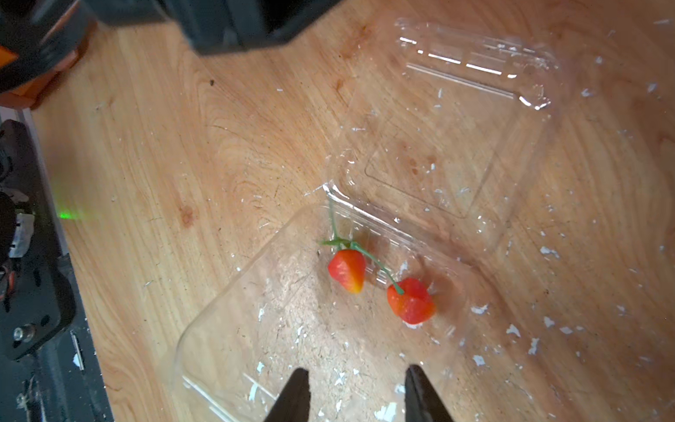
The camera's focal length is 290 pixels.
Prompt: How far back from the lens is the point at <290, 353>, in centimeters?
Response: 18.5cm.

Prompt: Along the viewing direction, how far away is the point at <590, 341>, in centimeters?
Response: 13.3cm.

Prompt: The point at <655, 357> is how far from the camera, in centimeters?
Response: 12.4cm.

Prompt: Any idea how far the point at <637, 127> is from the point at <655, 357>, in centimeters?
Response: 10.5cm.

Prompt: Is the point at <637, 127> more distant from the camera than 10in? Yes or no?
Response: No.

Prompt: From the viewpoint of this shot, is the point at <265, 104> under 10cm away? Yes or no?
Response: No.

